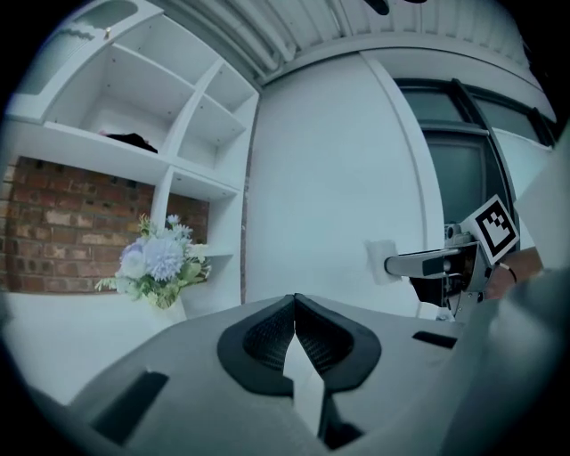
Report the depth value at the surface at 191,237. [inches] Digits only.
22.9
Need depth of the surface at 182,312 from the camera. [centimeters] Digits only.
18.9
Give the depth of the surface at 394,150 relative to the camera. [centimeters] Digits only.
51.9
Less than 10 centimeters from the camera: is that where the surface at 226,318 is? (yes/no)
Yes
